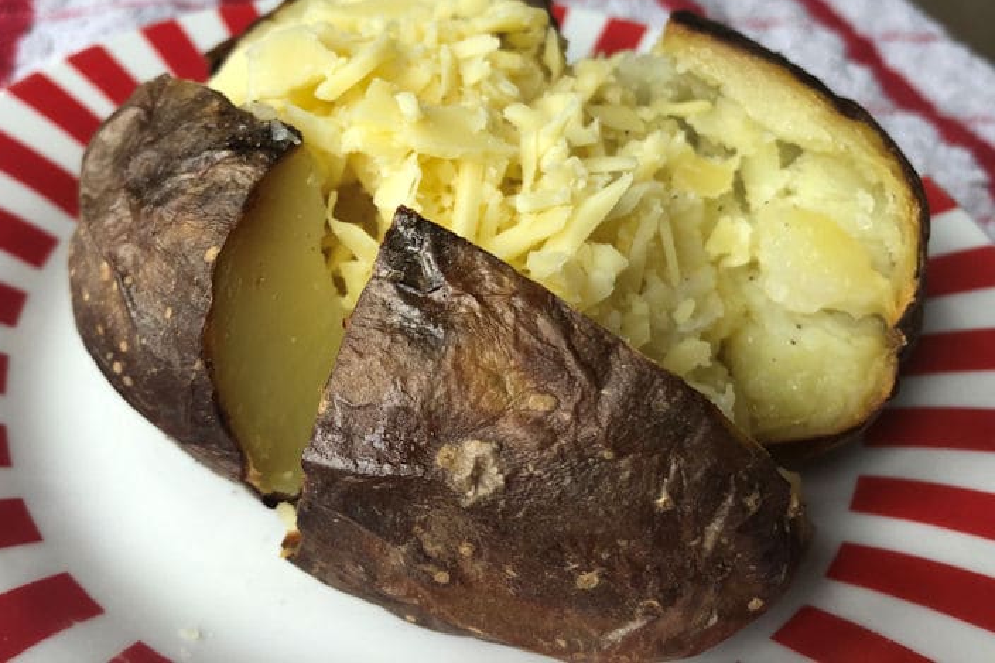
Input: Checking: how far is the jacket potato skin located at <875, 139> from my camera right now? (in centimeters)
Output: The jacket potato skin located at <875, 139> sits about 26.0 cm away.
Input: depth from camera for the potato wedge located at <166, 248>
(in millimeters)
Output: That's 245 mm.
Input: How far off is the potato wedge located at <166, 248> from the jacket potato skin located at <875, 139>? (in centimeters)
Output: Straight line: 10.5 cm.
